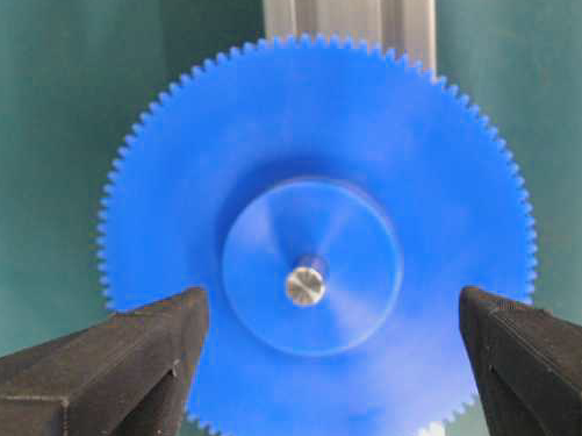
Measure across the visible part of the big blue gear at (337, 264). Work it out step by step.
Physical span ≈ 15.7 cm
Opposite edges: (191, 71), (451, 415)
Apparent span = √((451 - 191)² + (415 - 71)²) = 431 px
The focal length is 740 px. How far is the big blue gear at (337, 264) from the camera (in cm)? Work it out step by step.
Depth = focal length · physical span / apparent span = 740 · 15.7 / 431 = 27.0 cm
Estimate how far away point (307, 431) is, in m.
0.286
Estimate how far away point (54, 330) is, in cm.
33.4
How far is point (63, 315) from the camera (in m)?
0.333
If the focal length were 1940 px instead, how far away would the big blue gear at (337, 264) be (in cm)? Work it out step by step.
Depth = focal length · physical span / apparent span = 1940 · 15.7 / 431 = 70.7 cm
